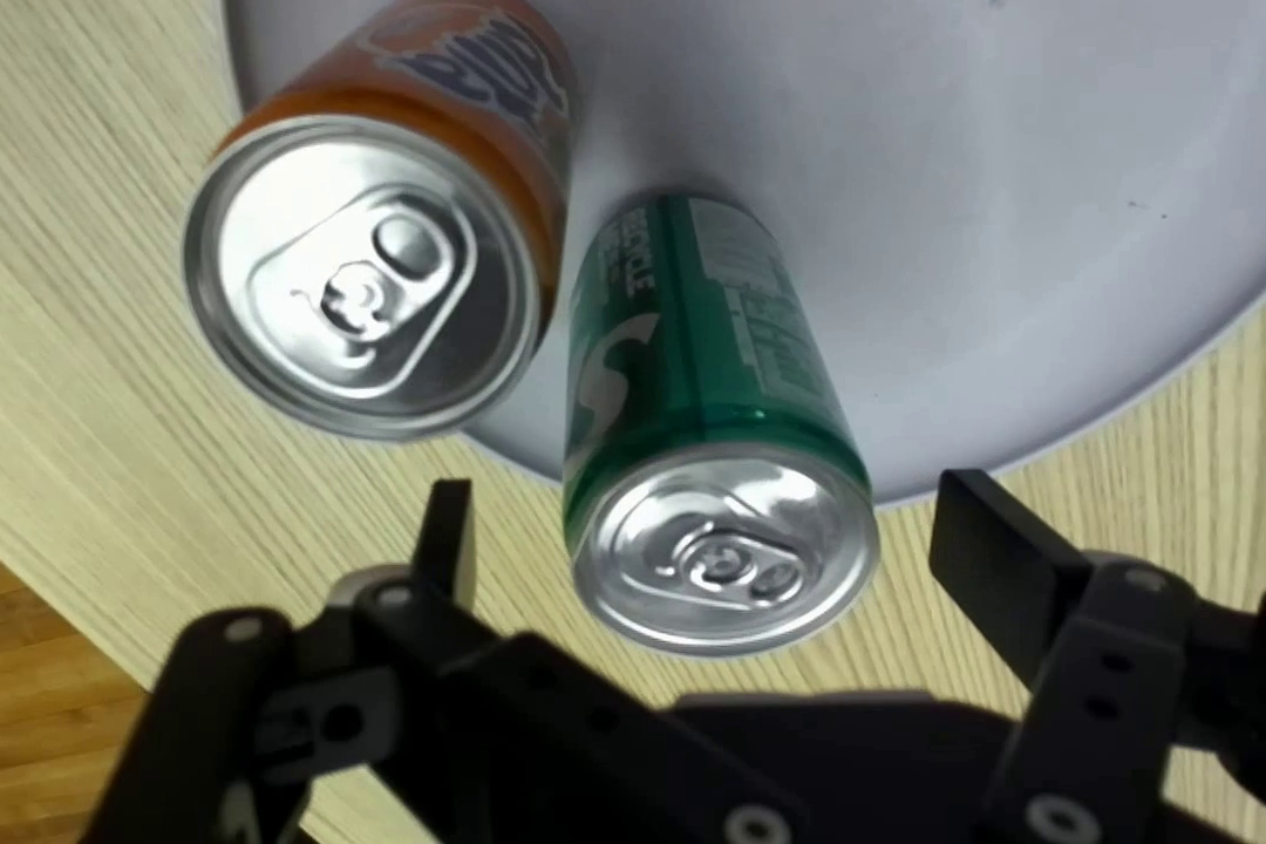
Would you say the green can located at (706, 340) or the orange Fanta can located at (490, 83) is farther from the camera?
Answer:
The green can
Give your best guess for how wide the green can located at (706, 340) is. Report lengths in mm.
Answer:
About 51 mm
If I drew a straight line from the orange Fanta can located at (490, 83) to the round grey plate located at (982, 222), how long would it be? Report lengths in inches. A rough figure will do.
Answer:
About 6 in
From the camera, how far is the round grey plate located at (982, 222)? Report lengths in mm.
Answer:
About 220 mm
